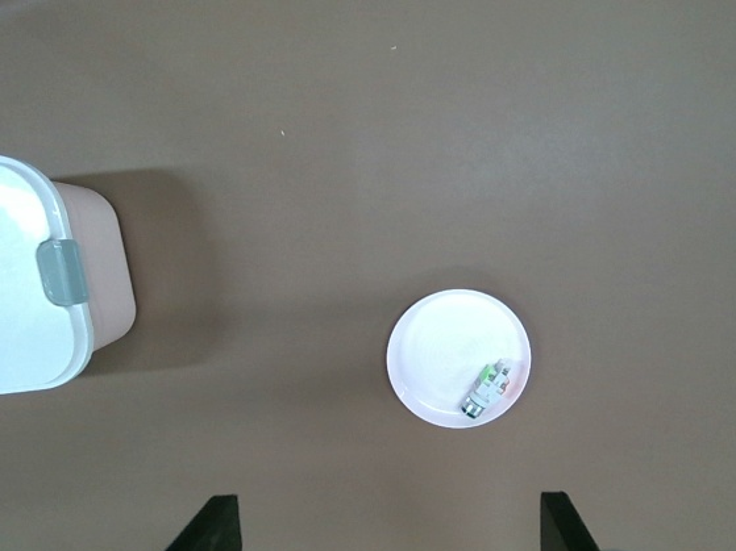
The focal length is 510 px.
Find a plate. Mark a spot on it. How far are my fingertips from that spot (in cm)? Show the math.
Where the fingertips would meet: pixel (390, 503), depth ≈ 16.4 cm
Plate: pixel (454, 332), depth ≈ 65.9 cm
Ahead = object depth − fingertip depth = 65.9 − 16.4 = 49.5 cm
Right of the fingertips ≈ 5.0 cm
Down from the fingertips ≈ -4.1 cm
Distance = √(ahead² + right² + down²) = √(49.5² + 5.0² + (-4.1)²) = 49.9 cm
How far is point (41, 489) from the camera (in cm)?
72.3
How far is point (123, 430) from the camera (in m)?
0.702
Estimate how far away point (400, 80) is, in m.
0.606
